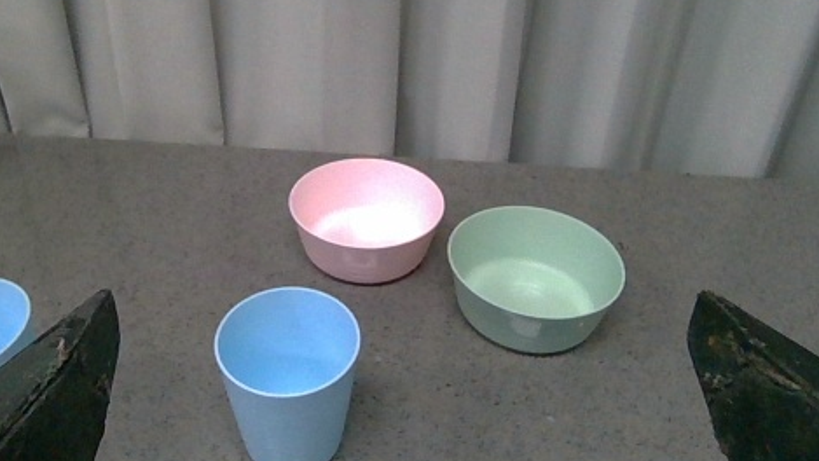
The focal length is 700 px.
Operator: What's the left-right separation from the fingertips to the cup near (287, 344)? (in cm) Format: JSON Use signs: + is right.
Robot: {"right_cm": -3.6}
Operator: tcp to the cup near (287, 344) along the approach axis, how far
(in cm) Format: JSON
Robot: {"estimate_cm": 22.2}
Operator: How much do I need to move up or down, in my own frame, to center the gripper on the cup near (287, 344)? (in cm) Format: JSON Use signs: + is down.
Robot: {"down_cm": 23.3}
